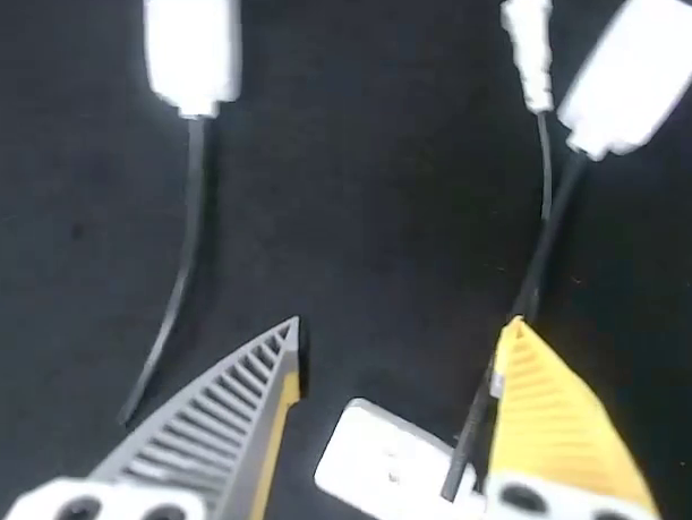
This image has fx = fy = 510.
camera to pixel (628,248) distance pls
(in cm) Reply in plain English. About 19.0cm.
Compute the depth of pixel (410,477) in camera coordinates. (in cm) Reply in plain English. About 17.5cm from the camera.
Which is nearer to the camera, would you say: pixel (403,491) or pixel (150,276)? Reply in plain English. Pixel (403,491) is in front.
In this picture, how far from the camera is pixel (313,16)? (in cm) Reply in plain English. Pixel (313,16) sits about 21.0cm away.
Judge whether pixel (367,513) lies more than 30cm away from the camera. Nope
